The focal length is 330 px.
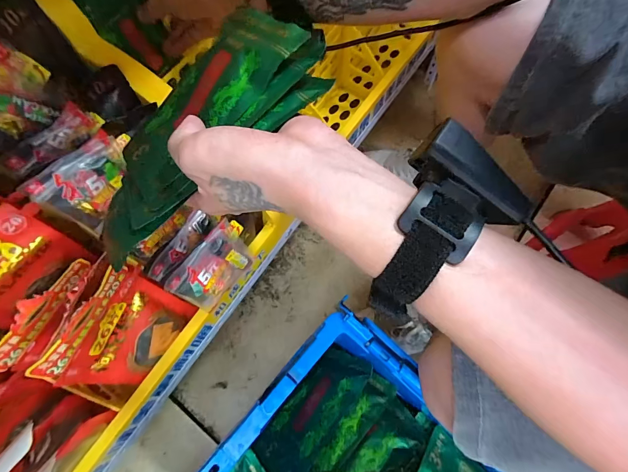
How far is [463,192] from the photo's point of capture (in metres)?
0.187

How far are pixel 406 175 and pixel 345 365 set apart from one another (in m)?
0.485

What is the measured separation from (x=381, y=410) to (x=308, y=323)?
1.132 feet

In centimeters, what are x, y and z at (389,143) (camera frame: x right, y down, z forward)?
(21.1, -26.1, 93.3)

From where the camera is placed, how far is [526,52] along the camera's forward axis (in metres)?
0.308

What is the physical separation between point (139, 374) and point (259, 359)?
1.014 feet

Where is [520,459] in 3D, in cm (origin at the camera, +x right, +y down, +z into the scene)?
(12.3, 13.3, 19.8)

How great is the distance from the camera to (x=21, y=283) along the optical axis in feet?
1.193

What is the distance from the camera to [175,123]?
0.255 m

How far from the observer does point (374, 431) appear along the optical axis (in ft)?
1.263

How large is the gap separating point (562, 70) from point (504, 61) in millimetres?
52

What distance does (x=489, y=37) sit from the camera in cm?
32.2

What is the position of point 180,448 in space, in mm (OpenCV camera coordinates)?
(-251, 399, 624)

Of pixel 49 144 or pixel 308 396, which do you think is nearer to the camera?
pixel 49 144

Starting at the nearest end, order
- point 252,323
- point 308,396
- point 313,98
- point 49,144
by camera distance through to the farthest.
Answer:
point 313,98, point 49,144, point 308,396, point 252,323

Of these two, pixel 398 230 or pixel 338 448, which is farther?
pixel 338 448

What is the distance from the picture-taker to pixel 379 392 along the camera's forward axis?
1.345ft

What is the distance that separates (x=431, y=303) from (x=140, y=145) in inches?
9.52

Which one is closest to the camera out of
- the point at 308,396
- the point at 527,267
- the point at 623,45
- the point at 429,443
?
the point at 527,267

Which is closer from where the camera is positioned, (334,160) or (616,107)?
(334,160)

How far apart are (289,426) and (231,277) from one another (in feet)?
0.642

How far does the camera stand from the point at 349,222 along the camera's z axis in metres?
0.162

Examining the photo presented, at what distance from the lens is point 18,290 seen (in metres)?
0.367
